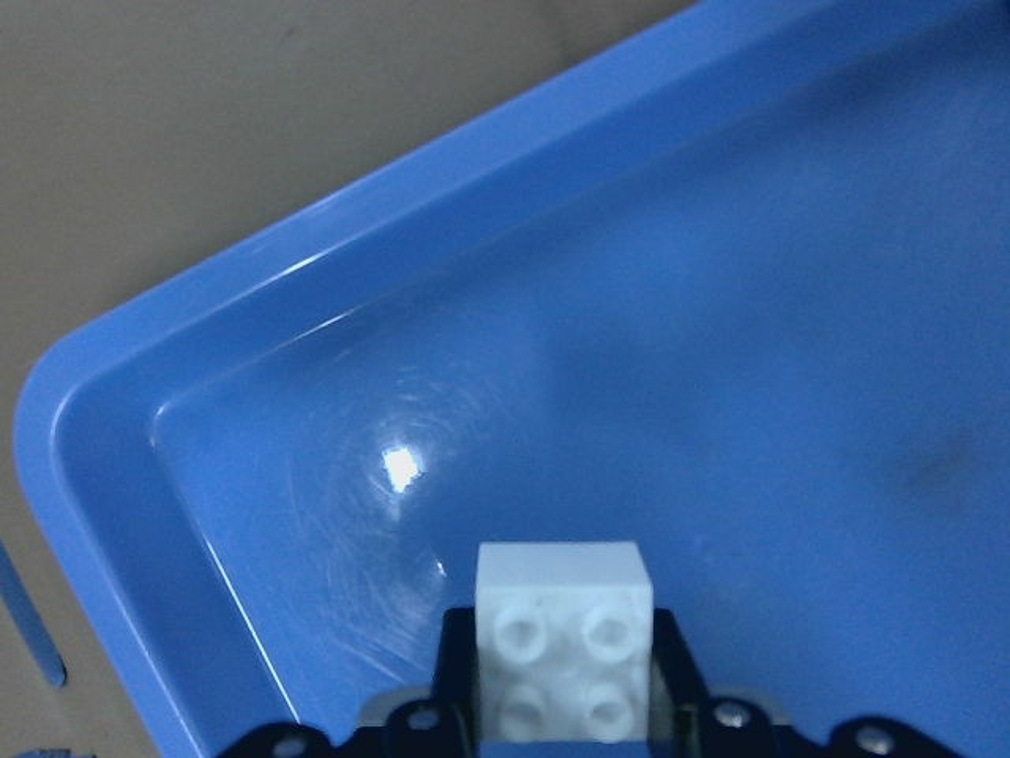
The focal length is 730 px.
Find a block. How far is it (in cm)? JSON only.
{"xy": [562, 607], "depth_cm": 13.8}
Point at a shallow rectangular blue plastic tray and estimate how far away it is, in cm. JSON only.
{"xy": [679, 307], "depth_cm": 20.5}
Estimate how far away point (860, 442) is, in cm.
20.4
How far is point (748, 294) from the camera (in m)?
0.20
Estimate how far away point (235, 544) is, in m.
0.23
